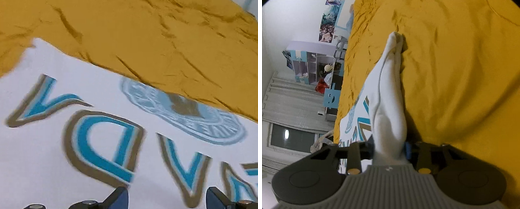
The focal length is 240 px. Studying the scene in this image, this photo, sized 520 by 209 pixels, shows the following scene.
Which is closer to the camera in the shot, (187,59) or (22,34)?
(22,34)

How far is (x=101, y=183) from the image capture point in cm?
19.1

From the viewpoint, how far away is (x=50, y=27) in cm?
48.7

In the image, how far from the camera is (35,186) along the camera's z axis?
0.167 meters

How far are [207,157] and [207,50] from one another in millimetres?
544

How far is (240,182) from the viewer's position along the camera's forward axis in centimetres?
24.7

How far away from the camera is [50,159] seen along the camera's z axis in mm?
192

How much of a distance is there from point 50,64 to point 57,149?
0.514ft

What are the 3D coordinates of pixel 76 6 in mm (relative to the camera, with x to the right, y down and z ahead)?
(-155, -282, 653)

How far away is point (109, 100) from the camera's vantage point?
0.996ft

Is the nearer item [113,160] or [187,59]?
[113,160]

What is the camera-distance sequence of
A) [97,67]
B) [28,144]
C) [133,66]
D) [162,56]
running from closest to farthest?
[28,144]
[97,67]
[133,66]
[162,56]

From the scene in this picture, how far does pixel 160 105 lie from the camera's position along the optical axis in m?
0.336

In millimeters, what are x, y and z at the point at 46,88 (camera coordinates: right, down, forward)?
(-96, -20, 271)

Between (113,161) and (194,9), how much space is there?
129.3 cm

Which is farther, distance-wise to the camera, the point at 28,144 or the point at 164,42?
the point at 164,42

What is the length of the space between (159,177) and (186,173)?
0.033 m

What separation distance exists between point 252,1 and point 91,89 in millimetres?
2013

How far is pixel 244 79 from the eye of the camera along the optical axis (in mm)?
640

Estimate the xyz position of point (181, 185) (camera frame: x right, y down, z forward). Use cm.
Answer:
(4.8, 7.5, 21.6)

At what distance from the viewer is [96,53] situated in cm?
45.9

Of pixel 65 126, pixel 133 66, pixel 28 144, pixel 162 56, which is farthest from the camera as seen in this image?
pixel 162 56

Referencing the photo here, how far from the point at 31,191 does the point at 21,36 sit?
345mm
